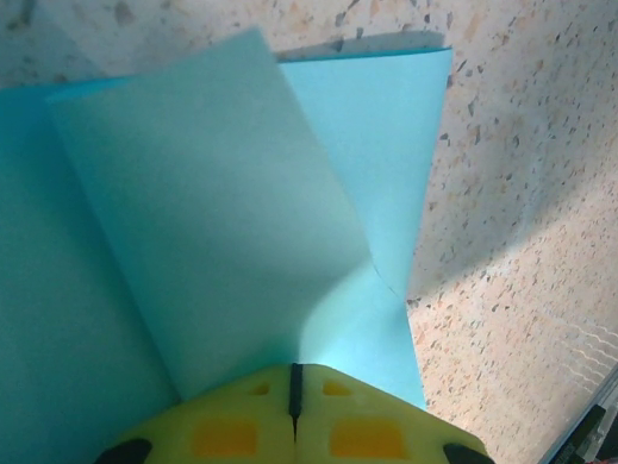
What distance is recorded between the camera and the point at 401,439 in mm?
66

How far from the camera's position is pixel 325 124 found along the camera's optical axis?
0.07 m

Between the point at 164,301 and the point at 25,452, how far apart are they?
27 mm

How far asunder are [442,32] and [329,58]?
0.099 feet

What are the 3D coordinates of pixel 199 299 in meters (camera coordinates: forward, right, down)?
(0.070, -0.017, 0.010)

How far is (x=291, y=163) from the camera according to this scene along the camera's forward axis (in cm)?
7.2

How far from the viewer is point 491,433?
234 millimetres

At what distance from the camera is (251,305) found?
0.08m

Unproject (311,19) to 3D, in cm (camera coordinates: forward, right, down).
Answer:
(6.5, 0.0, -3.0)

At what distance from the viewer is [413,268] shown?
11.3 cm

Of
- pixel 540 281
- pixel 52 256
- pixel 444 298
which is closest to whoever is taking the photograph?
pixel 52 256

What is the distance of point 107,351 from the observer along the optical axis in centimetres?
6.3

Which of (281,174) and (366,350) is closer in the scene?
(281,174)

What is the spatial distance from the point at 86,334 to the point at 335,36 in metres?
0.06

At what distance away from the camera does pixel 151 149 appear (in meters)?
0.06

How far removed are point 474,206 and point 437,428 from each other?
7.1cm

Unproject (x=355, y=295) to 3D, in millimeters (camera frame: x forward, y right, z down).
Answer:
(99, 10, 13)

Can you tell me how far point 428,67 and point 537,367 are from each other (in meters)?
0.21

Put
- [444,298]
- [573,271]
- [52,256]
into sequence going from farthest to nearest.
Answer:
[573,271] → [444,298] → [52,256]

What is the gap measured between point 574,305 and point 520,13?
0.20 m

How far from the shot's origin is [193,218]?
6.4cm

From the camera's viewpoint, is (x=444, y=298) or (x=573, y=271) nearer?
(x=444, y=298)

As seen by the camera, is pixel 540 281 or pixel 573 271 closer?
pixel 540 281
